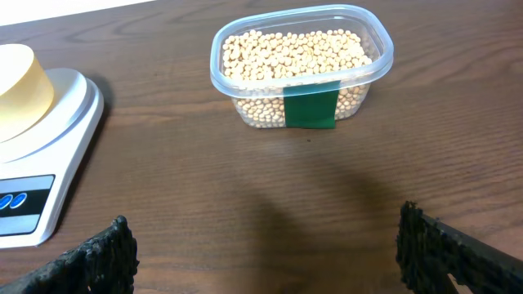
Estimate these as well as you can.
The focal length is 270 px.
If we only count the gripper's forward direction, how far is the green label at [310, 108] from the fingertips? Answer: Looks like 15.8 cm.
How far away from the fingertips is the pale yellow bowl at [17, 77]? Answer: Something like 28.5 cm.
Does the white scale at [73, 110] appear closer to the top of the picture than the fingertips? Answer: Yes.
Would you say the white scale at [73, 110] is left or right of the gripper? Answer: Looks like left.
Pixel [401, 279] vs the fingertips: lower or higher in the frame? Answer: In the frame, pixel [401, 279] appears lower than the fingertips.
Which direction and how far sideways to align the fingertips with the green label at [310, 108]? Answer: For the green label at [310, 108]: 4.5 cm right.
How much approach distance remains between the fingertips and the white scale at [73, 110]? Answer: 19.8 cm along the approach axis.
